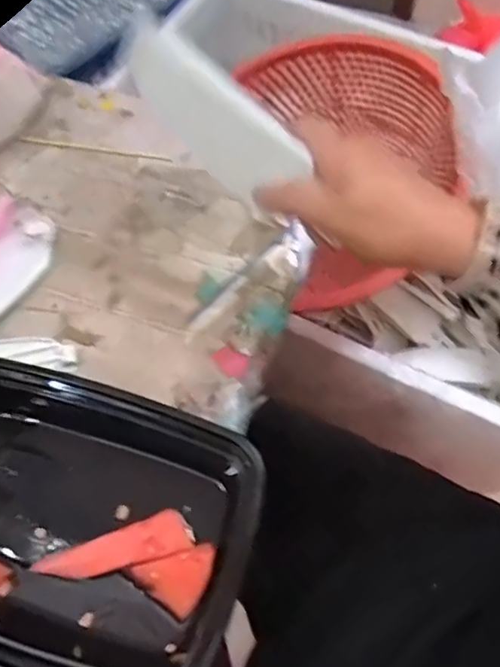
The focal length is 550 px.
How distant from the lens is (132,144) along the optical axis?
1.621 ft

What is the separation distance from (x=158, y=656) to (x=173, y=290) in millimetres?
239

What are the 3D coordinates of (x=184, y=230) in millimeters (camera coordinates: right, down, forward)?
(-54, -85, 451)

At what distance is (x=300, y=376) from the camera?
736mm

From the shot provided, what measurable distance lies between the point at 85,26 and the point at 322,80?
868 millimetres

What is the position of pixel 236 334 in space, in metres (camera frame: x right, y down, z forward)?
(-0.010, 0.001, 0.404)

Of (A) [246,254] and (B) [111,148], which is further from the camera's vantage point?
(B) [111,148]

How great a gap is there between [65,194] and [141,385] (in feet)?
0.632

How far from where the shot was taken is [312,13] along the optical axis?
100.1 centimetres

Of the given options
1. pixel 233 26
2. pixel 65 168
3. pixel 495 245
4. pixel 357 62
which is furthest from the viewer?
pixel 233 26

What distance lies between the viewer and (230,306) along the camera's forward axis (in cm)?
41.2

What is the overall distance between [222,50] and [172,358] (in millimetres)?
942

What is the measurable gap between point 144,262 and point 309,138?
0.179 meters

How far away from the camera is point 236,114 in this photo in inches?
12.71

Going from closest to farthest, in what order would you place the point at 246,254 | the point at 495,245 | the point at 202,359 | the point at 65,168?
the point at 495,245 → the point at 202,359 → the point at 246,254 → the point at 65,168

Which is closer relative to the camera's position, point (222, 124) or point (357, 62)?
point (222, 124)

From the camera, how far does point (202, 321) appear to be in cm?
40.8

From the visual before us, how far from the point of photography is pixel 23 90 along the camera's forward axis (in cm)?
48.1

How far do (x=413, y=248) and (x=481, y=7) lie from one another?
5.542 ft

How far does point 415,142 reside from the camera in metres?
0.763

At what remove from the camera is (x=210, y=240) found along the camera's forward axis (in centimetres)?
44.4

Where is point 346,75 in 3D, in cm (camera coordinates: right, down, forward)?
(13.5, -36.2, 75.3)
